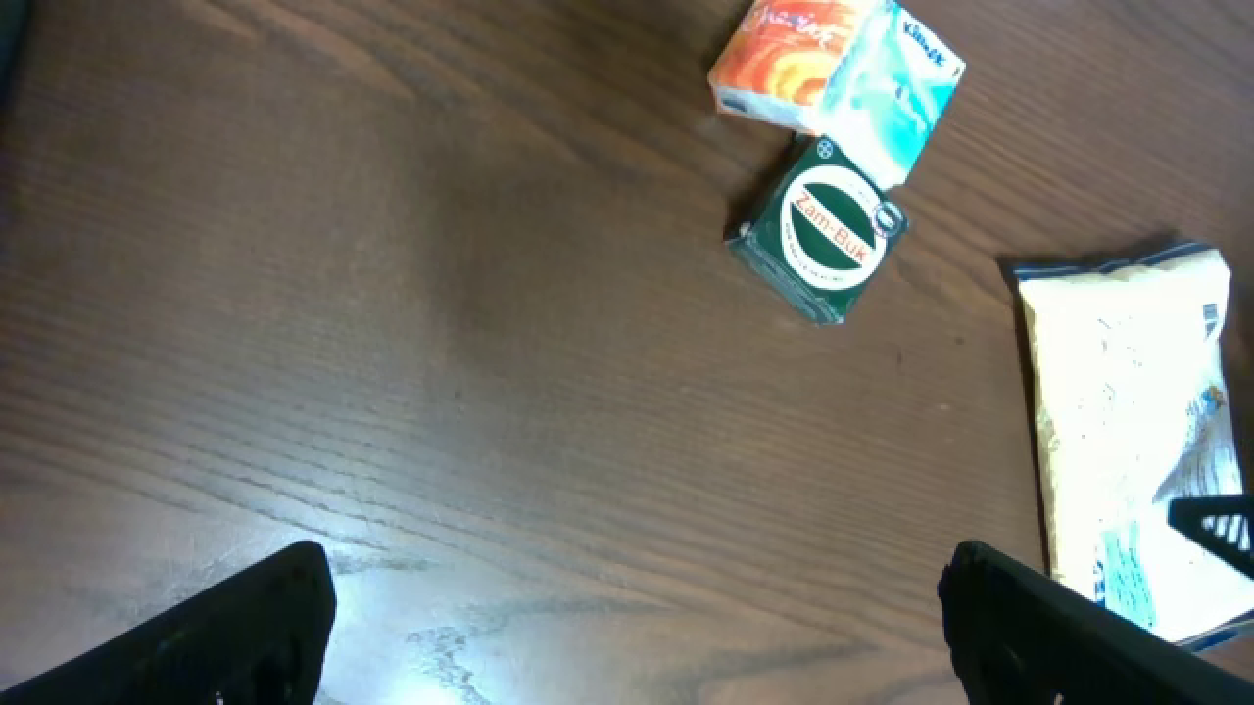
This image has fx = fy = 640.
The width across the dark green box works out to 6.0cm.
